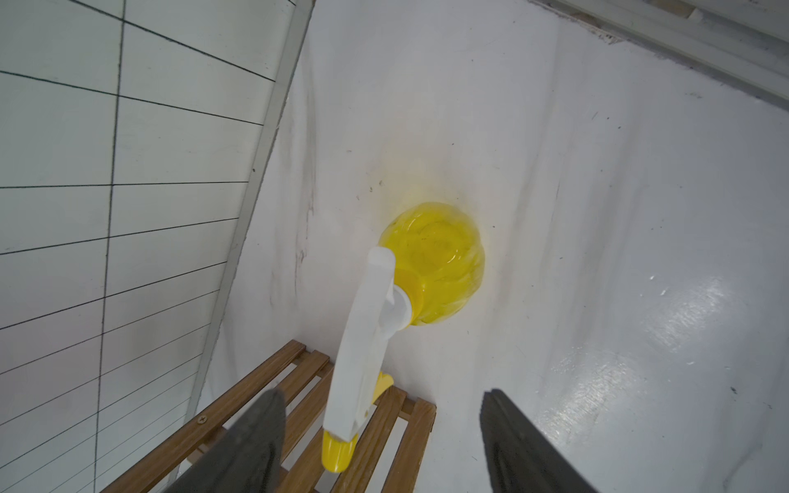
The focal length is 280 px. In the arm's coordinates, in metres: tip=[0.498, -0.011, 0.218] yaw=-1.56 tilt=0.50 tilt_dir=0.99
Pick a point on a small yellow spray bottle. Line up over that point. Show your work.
Small yellow spray bottle: at (425, 262)
Spot straight below the gripper: (446, 302)
Error right in the picture ≈ -0.015 m
Error up in the picture ≈ 0.025 m
Picture right, in the arm's axes = (cos(yaw), sin(yaw)) = (cos(-1.56), sin(-1.56)) = (0.011, -1.000)
Picture up, in the arm's axes = (-sin(yaw), cos(yaw)) = (1.000, 0.011)
Move = error right × picture right + error up × picture up = -0.015 × (0.011, -1.000) + 0.025 × (1.000, 0.011) = (0.025, 0.015) m
Goal = tip + move = (0.498, -0.011) + (0.025, 0.015) = (0.523, 0.004) m
Length of the move = √(0.025² + 0.015²) = 0.029 m
Already lined up (within 0.02 m)? 0.029 ≥ 0.02, so no
